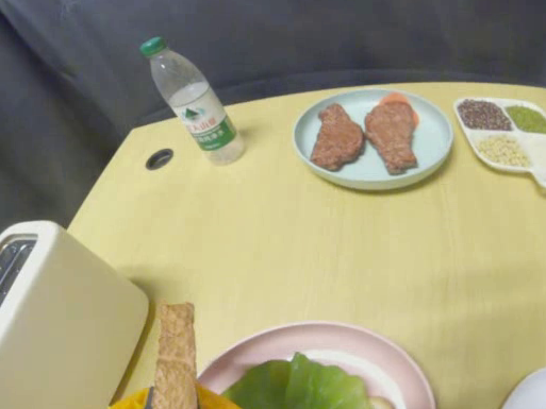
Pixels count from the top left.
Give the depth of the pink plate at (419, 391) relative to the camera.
208 millimetres.
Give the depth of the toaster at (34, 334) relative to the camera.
201 millimetres.
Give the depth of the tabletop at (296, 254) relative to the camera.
358 millimetres.
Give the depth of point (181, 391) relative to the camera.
100 millimetres.
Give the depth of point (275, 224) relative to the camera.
397 millimetres.
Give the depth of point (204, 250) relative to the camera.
398 millimetres.
